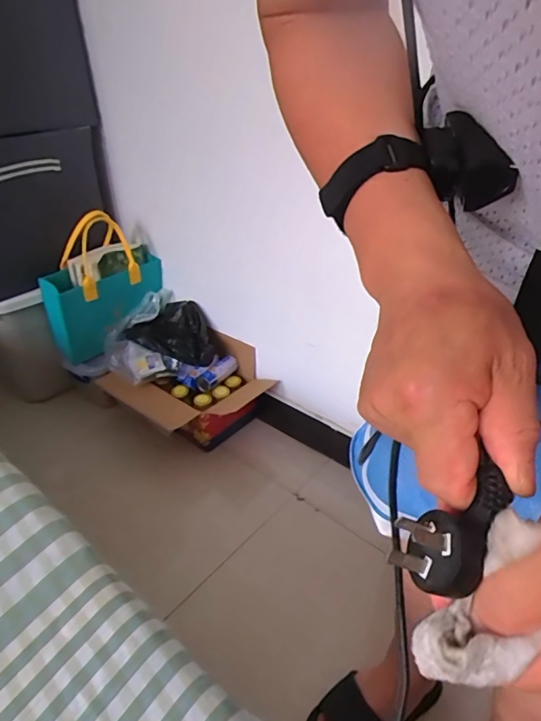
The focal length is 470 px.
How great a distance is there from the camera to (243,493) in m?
1.237

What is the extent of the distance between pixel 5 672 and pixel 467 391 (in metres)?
0.527

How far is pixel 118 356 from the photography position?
1.423 metres

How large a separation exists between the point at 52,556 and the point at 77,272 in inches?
41.26

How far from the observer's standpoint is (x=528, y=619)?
0.193 metres

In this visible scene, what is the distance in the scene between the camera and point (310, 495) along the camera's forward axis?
3.974ft

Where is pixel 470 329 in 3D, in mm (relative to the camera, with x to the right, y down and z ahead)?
(91, -14, 214)

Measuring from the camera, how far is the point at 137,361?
1.402 metres

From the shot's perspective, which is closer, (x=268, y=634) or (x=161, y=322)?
(x=268, y=634)

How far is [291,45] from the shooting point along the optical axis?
316 millimetres

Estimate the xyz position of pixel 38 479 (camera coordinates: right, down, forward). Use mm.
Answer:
(-713, 365, 1435)

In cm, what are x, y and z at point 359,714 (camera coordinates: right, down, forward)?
(14.9, 59.0, 78.0)

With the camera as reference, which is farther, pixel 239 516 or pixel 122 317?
pixel 122 317

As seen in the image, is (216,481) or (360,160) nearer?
(360,160)

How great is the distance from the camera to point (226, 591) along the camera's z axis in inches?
40.15

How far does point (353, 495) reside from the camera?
119.4cm

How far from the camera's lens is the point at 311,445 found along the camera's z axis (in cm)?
132.6

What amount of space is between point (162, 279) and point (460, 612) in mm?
1425

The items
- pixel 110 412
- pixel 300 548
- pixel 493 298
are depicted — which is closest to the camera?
pixel 493 298

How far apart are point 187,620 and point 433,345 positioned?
959 mm

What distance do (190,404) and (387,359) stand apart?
1.131 metres

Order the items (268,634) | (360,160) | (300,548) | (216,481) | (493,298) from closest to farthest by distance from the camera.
1. (493,298)
2. (360,160)
3. (268,634)
4. (300,548)
5. (216,481)

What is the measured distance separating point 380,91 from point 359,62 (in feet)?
0.073
